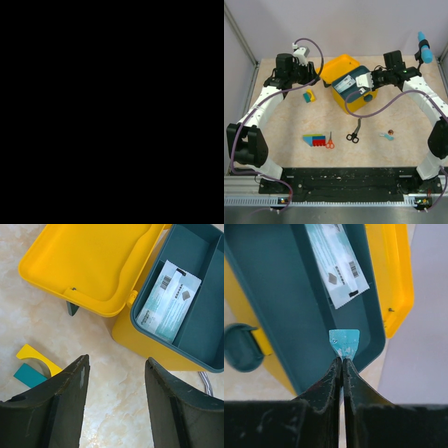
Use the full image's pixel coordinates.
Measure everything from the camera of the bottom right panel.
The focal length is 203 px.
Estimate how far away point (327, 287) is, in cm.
22.2
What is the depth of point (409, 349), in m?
0.497
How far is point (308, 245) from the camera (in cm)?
20.3
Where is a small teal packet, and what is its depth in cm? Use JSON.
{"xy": [344, 342], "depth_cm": 14.1}
